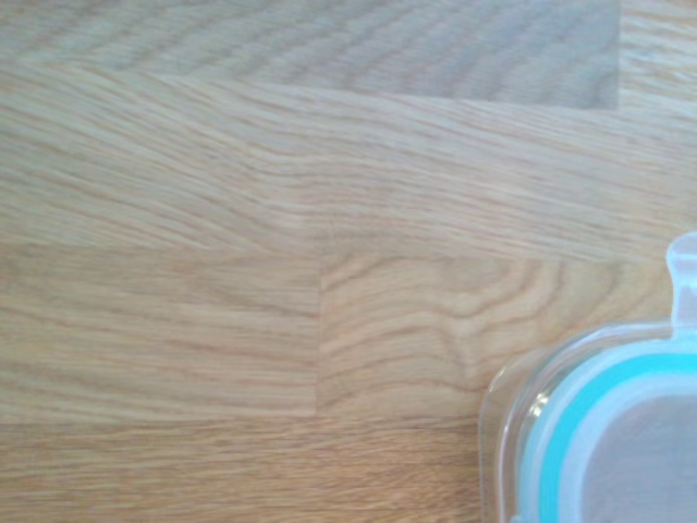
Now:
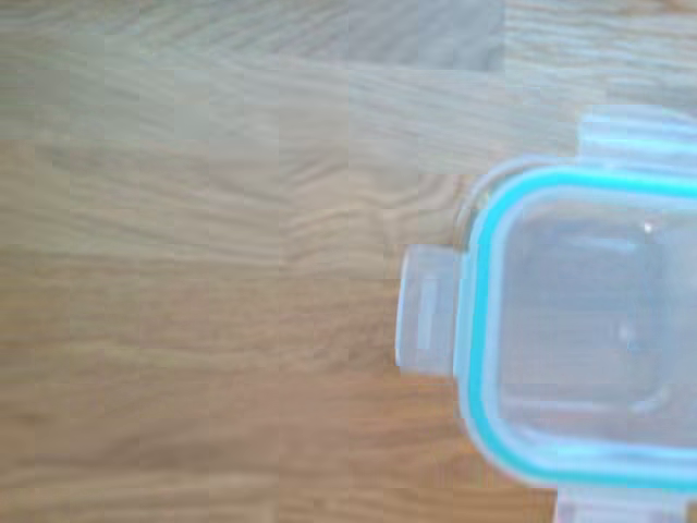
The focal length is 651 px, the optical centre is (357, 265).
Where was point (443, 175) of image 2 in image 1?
[538, 263]
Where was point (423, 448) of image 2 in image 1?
out of view
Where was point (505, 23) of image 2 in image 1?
[621, 37]
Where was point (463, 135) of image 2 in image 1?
[564, 204]
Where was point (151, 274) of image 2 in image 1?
[105, 446]
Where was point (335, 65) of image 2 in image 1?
[384, 102]
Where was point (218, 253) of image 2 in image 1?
[212, 403]
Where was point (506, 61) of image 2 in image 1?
[621, 91]
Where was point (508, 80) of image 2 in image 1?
[623, 121]
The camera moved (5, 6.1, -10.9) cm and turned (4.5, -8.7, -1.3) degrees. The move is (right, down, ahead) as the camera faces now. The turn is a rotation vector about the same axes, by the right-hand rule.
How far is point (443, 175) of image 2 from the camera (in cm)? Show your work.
Match in image 1: (538, 263)
Lens distortion: small
Corrected for the turn = (538, 263) rotated by (-4.5, 8.7, 1.3) degrees = (650, 321)
Disparity in x = 650 - 443 = 207 px
Pixels from centre = 650 - 357 = 293 px
Depth = (focal length * move right - pixels from centre * move ahead) / disparity = (651 * 5 - 293 * (-10.9)) / 207 = (3255 - (-3193.7)) / 207 = 6448.7 / 207 = 31.2 cm
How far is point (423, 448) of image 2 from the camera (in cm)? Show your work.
Match in image 1: out of view, so can't triangulate
Depth by eye: about 30.5 cm
